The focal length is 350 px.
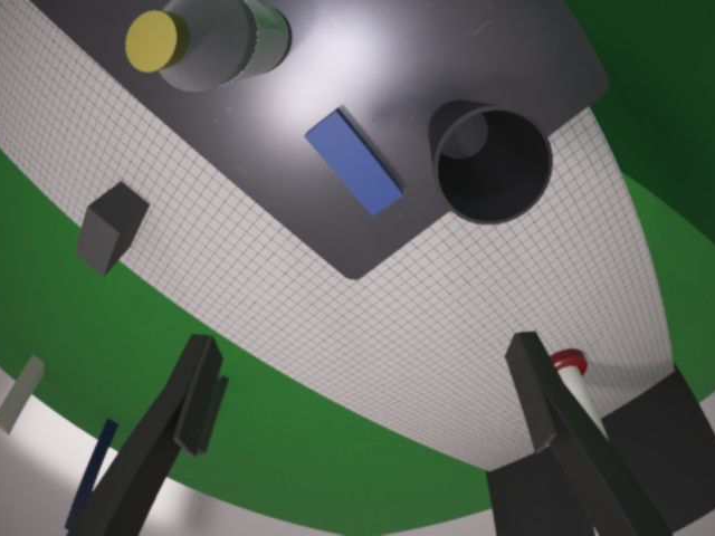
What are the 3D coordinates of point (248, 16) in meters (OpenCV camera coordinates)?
(-0.063, -0.141, 0.153)

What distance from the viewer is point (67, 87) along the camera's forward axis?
25.9 cm

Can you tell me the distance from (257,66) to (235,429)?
8.372 ft

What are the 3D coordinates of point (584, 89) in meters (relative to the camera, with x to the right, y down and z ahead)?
(0.217, -0.173, 0.253)

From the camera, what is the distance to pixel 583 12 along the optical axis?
0.506 metres

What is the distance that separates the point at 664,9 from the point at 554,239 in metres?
0.467

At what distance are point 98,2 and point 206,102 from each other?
0.180 m

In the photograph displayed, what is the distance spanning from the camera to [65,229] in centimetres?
129.3

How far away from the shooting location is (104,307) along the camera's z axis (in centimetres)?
158.3

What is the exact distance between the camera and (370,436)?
2173 mm

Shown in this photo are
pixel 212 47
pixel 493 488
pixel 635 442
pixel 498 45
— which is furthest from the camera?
pixel 493 488

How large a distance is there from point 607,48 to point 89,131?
97.3cm

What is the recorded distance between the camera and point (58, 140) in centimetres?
29.4

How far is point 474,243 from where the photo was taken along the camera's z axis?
36.4 centimetres

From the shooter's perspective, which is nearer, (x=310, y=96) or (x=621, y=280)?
(x=310, y=96)

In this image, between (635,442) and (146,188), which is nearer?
(146,188)

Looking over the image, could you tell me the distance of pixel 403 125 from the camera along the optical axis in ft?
0.961
